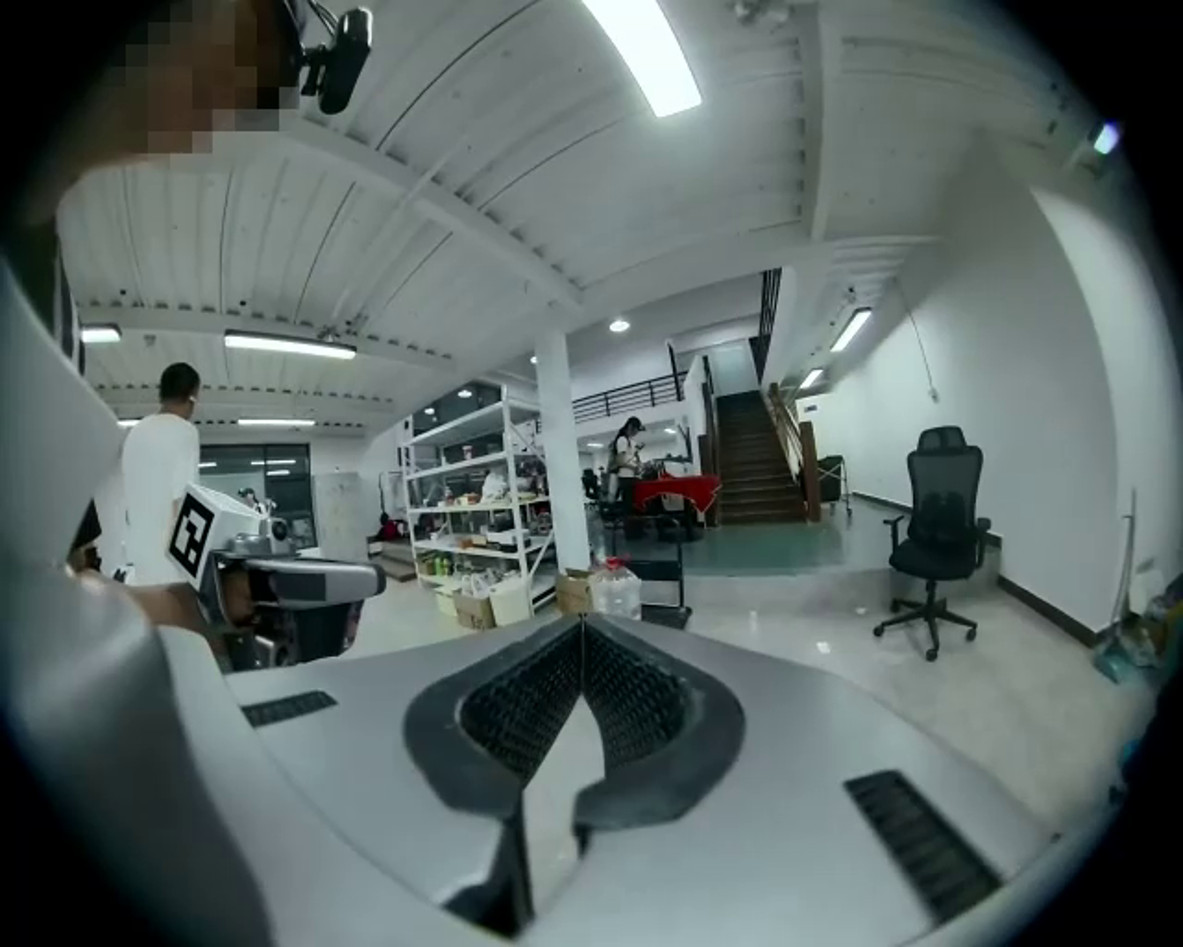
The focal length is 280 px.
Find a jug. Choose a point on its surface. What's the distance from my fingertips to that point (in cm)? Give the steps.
Where the fingertips would meet: at (569, 610), depth ≈ 10.7 cm
Jug: at (610, 590), depth ≈ 143.4 cm
Ahead = object depth - fingertip depth = 143.4 - 10.7 = 132.7 cm
Right of the fingertips ≈ 13.9 cm
Down from the fingertips ≈ 54.6 cm
Total distance = √(ahead² + right² + down²) = √(132.7² + 13.9² + 54.6²) = 144.2 cm
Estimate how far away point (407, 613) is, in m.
2.463
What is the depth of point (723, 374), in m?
8.051
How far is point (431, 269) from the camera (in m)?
1.682
